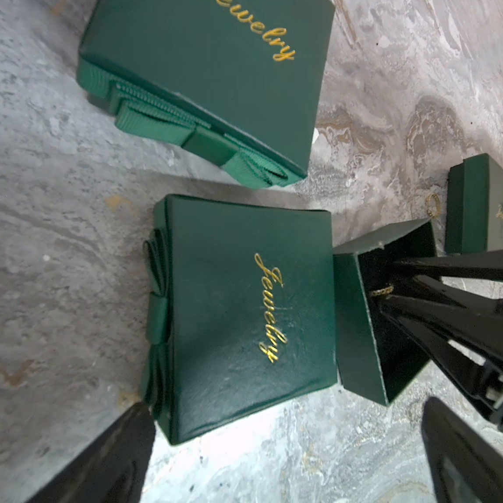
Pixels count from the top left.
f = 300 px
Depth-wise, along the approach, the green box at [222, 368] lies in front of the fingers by 19 millimeters.
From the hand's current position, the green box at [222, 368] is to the left.
